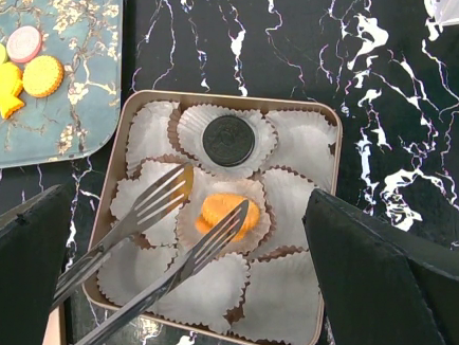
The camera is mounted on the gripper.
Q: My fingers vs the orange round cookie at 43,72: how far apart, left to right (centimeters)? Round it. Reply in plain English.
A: The left/right gap between the gripper fingers and the orange round cookie at 43,72 measures 15cm to the left.
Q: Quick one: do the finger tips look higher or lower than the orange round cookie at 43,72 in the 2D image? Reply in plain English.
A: In the 2D image, the finger tips appear lower than the orange round cookie at 43,72.
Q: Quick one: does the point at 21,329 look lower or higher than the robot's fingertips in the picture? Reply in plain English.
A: The point at 21,329 is lower in the picture.
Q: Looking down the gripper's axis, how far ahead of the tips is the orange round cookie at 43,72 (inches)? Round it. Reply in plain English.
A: In the pointing direction, the distance still to close between the jaws and the orange round cookie at 43,72 is 11in.
